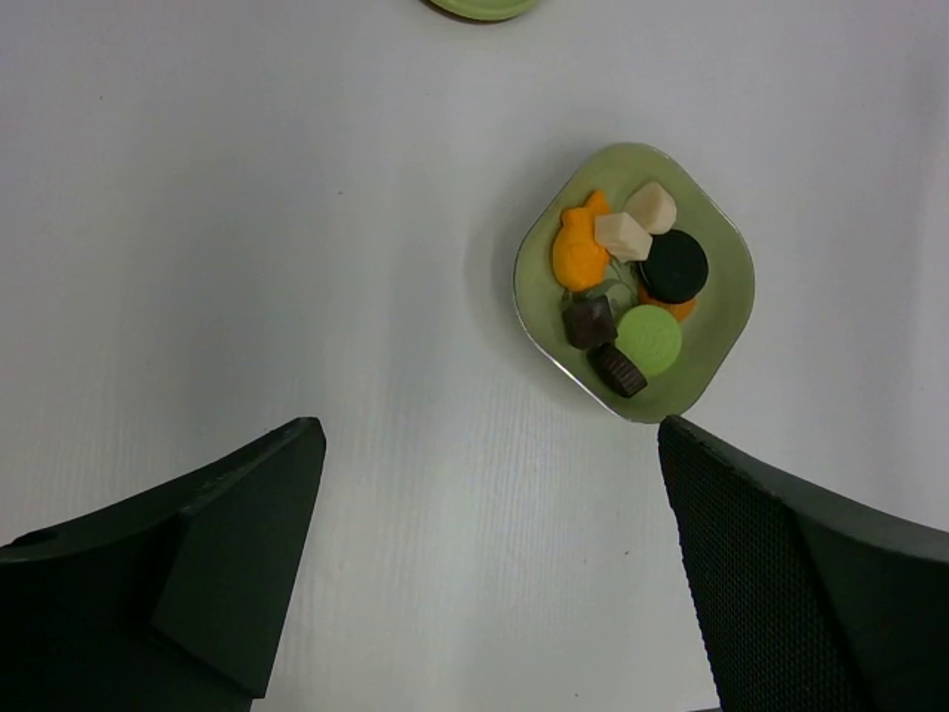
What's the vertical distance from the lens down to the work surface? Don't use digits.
Thirty-two centimetres
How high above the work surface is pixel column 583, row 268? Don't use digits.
Two centimetres
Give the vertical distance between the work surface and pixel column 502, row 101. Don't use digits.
Zero centimetres
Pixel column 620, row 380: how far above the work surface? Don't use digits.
Two centimetres
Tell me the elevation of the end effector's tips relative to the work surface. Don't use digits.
Seventeen centimetres
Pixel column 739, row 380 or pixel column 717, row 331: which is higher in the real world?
Pixel column 717, row 331
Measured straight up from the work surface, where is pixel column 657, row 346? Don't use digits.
Two centimetres
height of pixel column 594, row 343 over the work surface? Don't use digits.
Two centimetres
